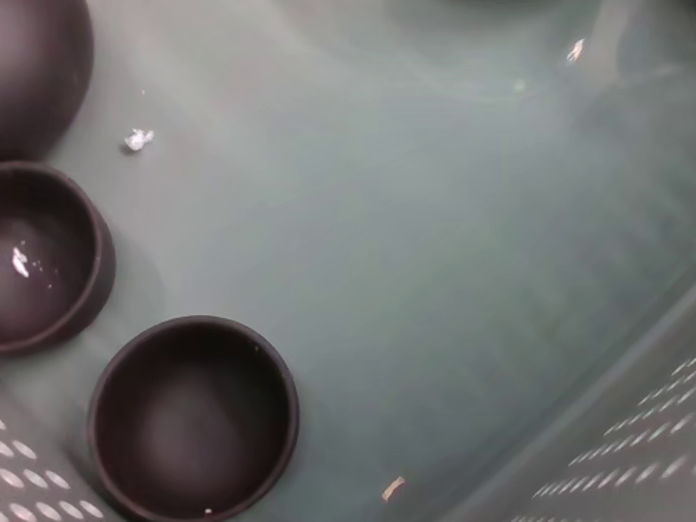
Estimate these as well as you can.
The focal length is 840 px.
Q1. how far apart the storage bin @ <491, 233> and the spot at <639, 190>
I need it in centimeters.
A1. 4.2 centimetres.

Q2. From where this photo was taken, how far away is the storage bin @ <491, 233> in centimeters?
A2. 23.0 centimetres.

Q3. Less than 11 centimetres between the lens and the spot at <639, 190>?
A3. No.

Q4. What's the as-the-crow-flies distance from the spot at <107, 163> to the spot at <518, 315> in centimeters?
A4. 12.2 centimetres.

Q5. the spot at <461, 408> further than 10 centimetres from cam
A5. Yes.

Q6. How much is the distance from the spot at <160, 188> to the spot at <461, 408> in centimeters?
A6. 10.3 centimetres.

